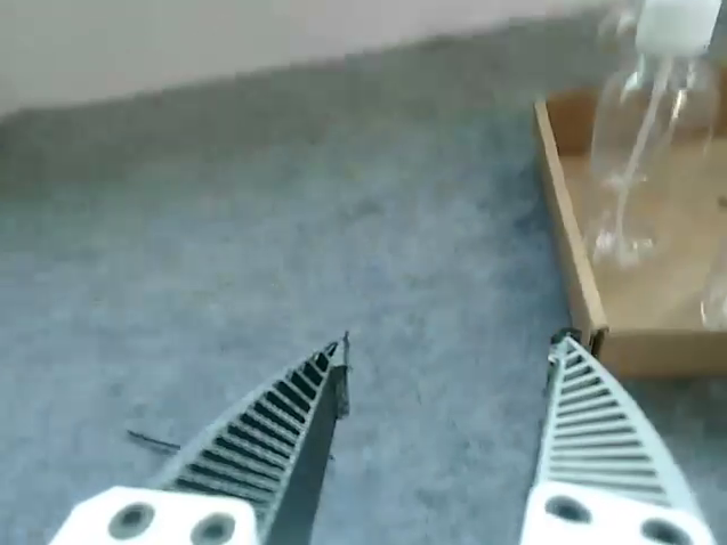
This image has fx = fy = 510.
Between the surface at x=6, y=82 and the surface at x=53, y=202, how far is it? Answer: 0.194 m
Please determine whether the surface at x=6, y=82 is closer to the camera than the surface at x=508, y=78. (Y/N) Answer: N
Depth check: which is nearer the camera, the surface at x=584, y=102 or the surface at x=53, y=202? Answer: the surface at x=584, y=102
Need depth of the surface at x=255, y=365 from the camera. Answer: 0.264 m
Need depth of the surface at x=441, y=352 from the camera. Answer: 0.242 m
